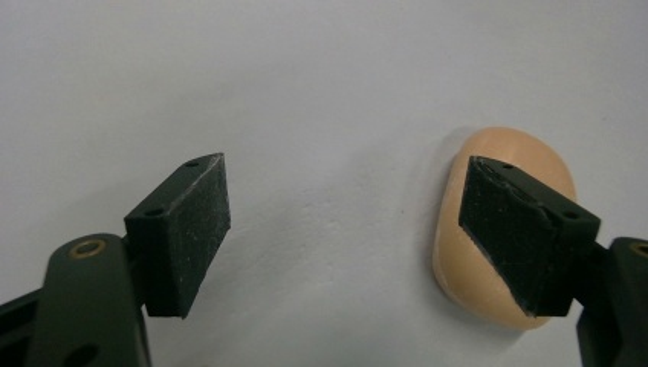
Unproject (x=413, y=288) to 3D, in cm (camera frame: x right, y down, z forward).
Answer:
(3.7, 4.3, 13.7)

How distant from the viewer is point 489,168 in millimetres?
93

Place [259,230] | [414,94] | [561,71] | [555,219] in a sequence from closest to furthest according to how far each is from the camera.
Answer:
[555,219]
[259,230]
[414,94]
[561,71]

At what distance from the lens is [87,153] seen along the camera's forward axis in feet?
0.44

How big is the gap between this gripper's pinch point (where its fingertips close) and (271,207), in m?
0.04

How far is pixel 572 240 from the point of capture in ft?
0.23

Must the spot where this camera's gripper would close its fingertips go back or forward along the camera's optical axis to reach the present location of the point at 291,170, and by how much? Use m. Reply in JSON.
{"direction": "forward", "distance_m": 0.041}

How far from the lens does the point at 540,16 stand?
236 mm

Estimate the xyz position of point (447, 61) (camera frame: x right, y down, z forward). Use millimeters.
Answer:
(74, -73, 199)

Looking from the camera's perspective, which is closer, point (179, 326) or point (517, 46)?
point (179, 326)

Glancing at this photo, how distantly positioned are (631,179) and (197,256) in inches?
9.26

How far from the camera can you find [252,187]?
0.465ft

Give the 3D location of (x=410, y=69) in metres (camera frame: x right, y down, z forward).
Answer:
(0.049, -0.065, 0.190)

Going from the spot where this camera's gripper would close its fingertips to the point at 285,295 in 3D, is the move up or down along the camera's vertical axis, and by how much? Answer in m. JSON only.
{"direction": "down", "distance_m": 0.047}

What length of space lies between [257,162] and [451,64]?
13.3cm

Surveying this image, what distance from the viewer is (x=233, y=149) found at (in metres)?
0.15

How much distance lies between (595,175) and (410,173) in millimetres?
114

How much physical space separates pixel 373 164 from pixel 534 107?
0.12 meters

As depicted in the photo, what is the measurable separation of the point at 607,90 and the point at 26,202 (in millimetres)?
320

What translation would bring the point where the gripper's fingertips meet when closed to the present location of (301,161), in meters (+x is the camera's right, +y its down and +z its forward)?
(-0.015, -0.006, 0.044)

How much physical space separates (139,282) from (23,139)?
0.350ft

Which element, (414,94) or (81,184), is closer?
(81,184)

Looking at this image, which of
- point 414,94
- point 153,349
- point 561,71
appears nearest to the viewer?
point 153,349

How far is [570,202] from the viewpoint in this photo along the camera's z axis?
2.97 inches

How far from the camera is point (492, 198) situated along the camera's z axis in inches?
3.52

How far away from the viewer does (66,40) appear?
153 mm

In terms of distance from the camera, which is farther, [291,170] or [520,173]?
[291,170]
